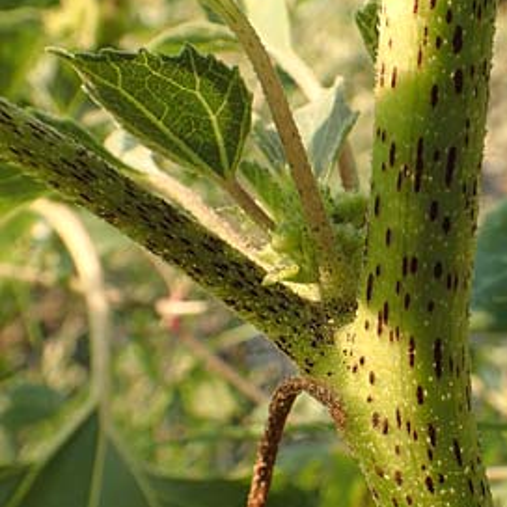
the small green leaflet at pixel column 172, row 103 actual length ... 18 mm.
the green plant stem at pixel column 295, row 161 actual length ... 25 mm.
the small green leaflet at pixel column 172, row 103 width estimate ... 9 mm.
